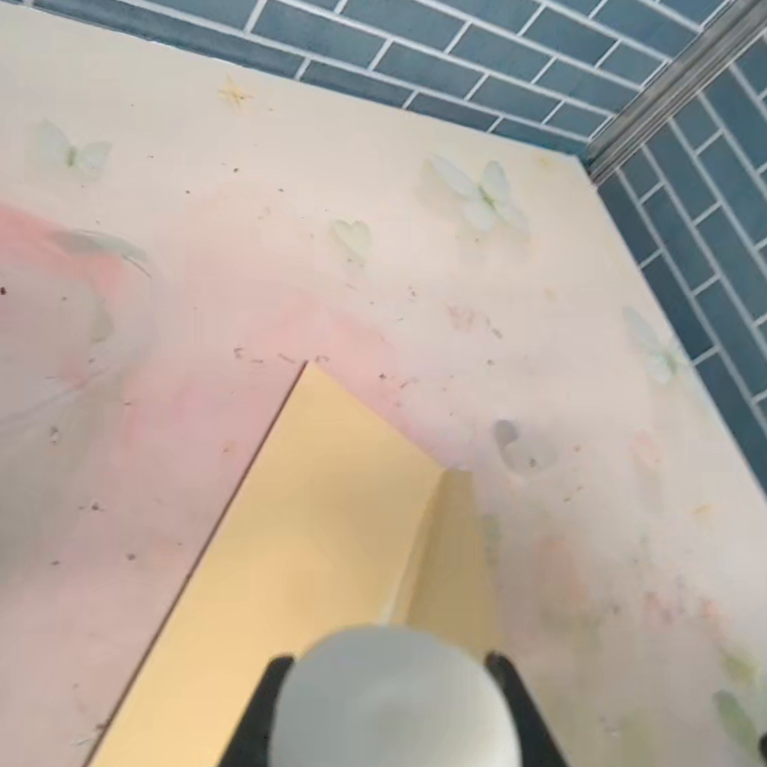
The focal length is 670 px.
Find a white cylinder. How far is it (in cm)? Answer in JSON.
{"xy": [394, 735], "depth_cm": 6.1}
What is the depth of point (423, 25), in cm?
60.1
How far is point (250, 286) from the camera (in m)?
0.423
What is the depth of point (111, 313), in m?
0.361
